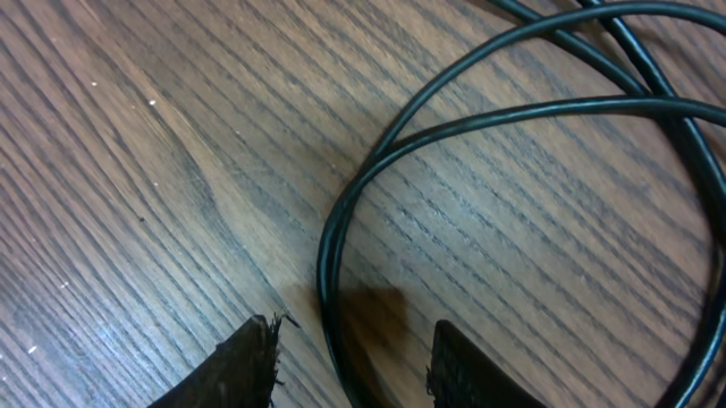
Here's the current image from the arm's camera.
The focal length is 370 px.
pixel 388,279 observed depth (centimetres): 12
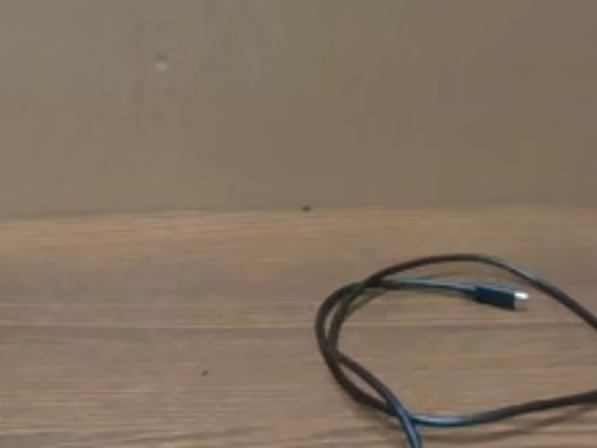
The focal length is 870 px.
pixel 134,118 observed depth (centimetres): 61
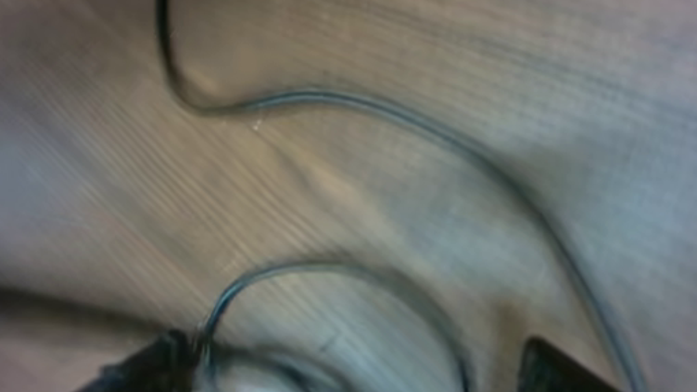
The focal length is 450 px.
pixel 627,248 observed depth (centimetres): 15
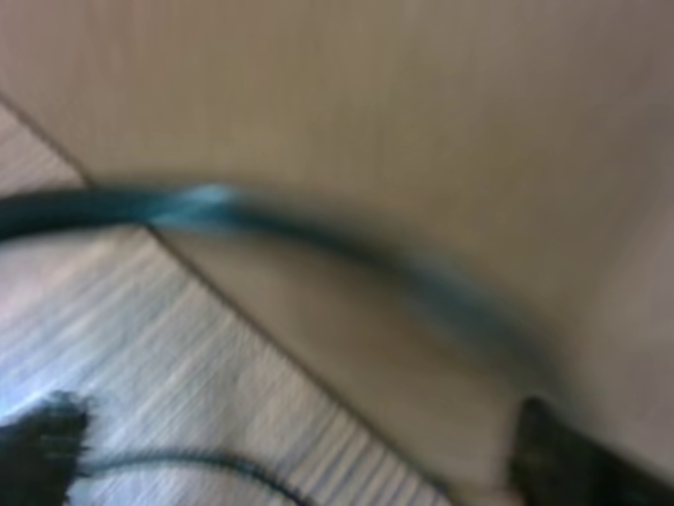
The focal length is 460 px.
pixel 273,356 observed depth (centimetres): 22
